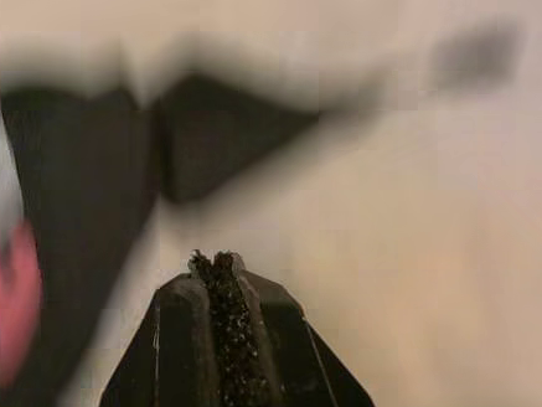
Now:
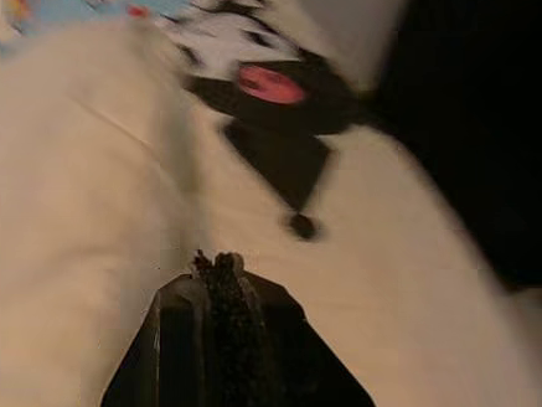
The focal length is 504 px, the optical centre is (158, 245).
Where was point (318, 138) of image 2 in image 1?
out of view
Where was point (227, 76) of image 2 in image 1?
out of view
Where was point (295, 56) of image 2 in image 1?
out of view
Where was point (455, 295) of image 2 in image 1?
out of view
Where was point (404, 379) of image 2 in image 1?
out of view
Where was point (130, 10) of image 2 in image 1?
out of view
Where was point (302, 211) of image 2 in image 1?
out of view
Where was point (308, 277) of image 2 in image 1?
out of view
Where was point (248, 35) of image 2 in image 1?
out of view
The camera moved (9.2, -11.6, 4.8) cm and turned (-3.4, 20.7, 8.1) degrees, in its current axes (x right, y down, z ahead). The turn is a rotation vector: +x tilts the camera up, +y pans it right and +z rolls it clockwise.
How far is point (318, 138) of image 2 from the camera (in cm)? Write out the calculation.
In image 1: out of view, so can't triangulate
Depth ≈ 26.6 cm
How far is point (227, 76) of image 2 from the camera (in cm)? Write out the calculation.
In image 1: out of view, so can't triangulate
Depth ≈ 28.9 cm
